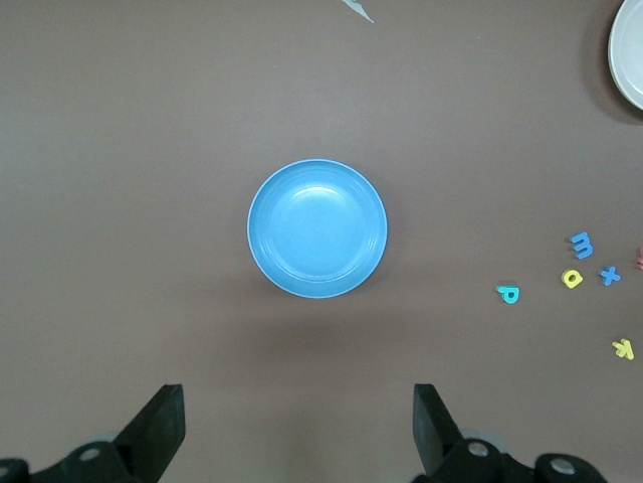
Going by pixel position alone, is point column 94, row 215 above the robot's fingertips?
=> Yes.
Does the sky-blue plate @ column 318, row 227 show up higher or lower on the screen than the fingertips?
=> Higher.
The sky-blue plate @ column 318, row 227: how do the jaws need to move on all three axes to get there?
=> 0.001 meters to the right, then 0.053 meters up, then 0.408 meters forward.
